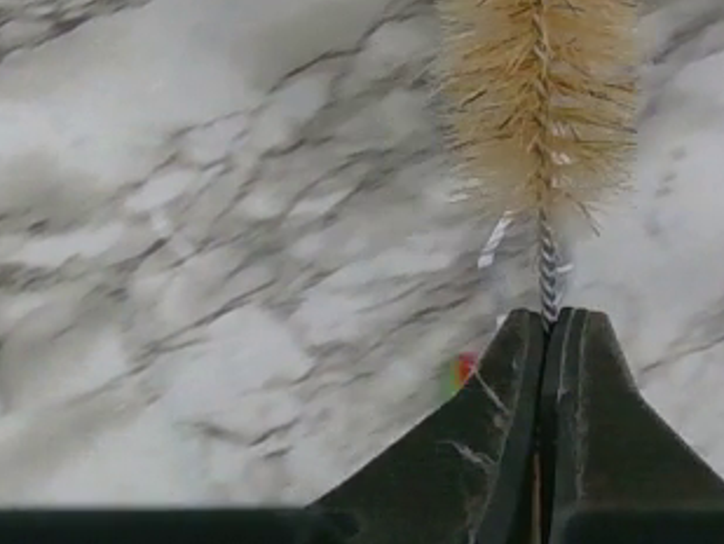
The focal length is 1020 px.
Can you tell how far the point at (526, 259) is from the camera?
Answer:
Approximately 371 millimeters.
Under 460 millimeters from the camera, the point at (186, 406)?
Answer:
yes
From the viewpoint of this shot, is the point at (612, 416) under 200 millimeters away?
Answer:
yes
